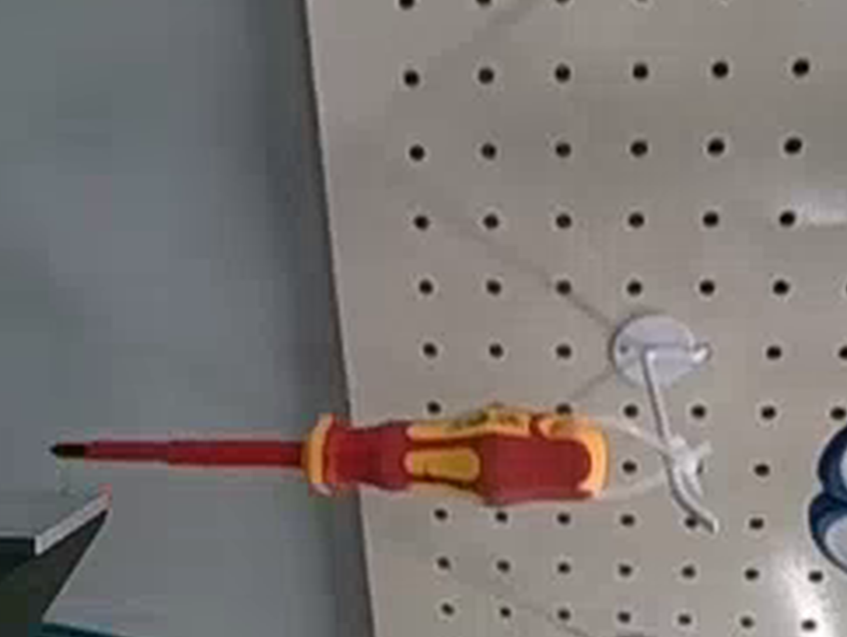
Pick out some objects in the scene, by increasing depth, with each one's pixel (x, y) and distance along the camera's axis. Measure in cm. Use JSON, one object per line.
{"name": "red yellow screwdriver", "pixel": [505, 456], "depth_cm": 24.2}
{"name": "white wall hook", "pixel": [656, 351], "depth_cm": 31.4}

